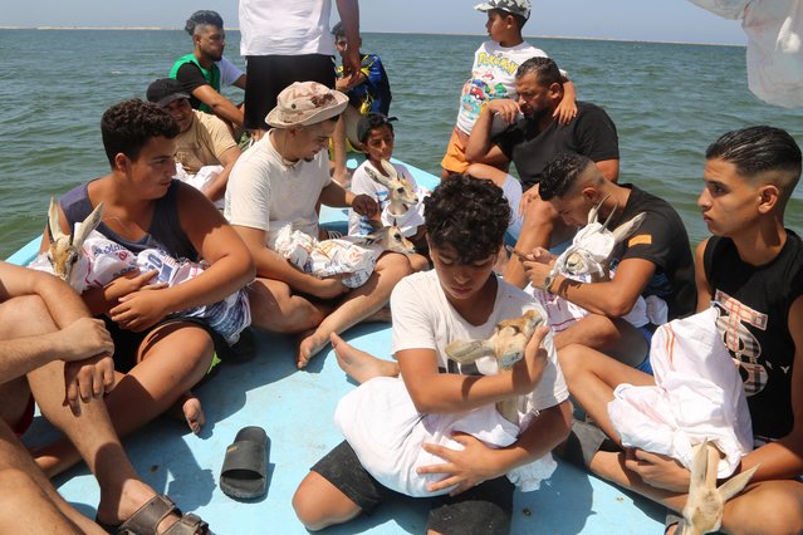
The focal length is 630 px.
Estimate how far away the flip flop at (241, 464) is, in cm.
198.4
